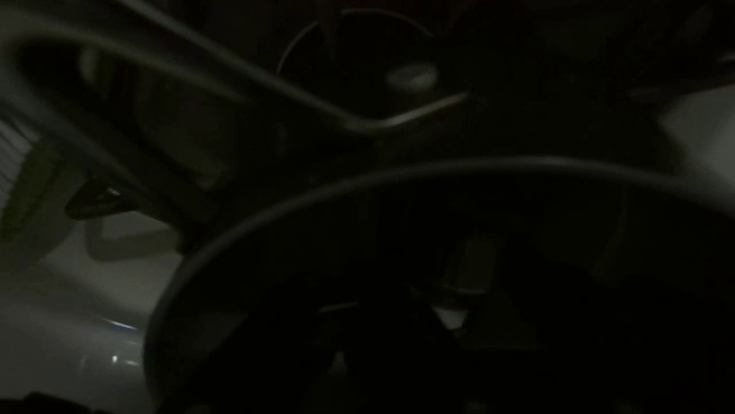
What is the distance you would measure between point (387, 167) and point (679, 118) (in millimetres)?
175

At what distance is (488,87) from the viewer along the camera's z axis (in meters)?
0.090

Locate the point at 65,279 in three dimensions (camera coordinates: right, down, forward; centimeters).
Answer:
(-17.9, 4.2, 24.8)

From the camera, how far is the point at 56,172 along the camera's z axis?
191mm

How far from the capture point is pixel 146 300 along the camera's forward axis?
26.1 cm

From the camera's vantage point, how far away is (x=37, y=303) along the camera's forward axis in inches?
9.57

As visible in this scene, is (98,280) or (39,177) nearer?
(39,177)

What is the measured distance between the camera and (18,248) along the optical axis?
0.238 m

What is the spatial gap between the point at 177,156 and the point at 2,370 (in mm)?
148

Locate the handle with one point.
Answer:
(98,146)

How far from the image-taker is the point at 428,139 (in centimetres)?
7.7

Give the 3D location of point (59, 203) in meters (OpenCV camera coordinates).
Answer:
(-0.162, -0.003, 0.221)

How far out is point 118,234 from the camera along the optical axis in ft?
0.783

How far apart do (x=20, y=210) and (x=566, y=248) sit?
235 mm

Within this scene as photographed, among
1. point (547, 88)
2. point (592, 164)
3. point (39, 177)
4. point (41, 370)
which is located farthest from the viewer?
point (41, 370)

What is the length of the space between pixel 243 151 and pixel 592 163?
184 millimetres

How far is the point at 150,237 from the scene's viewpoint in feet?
0.788

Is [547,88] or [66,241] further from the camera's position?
[66,241]
